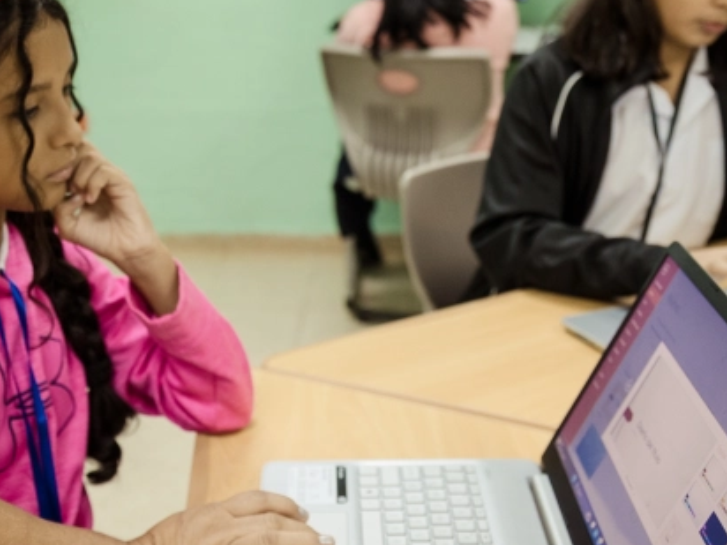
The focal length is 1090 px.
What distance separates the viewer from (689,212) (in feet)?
5.92

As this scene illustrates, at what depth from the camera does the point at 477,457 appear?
1.16 metres

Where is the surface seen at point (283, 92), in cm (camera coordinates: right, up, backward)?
(-30, 68, -404)

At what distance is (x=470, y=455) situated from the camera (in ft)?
3.83

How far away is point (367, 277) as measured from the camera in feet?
12.8

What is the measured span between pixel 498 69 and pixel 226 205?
1.37 metres

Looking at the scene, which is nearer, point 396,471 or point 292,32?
point 396,471

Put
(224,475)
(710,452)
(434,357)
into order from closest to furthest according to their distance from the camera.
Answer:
(710,452) < (224,475) < (434,357)

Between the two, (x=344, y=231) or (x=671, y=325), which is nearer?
(x=671, y=325)

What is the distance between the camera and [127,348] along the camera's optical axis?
121cm

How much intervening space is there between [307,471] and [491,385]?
329mm

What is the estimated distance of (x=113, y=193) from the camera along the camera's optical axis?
1131mm

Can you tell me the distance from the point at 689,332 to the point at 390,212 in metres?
3.31

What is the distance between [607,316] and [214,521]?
2.54 feet

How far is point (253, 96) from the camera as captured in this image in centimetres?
405

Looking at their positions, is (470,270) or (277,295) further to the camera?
(277,295)

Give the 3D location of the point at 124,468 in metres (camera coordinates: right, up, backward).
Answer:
(-0.56, -0.46, -2.54)

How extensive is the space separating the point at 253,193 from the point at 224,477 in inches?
122

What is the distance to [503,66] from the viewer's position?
129 inches

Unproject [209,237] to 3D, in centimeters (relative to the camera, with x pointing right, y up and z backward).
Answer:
(-61, 14, -424)

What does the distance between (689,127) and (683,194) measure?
0.35 ft

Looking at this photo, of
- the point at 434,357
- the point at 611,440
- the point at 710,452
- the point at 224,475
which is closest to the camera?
the point at 710,452

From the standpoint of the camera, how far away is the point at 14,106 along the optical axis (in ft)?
3.22
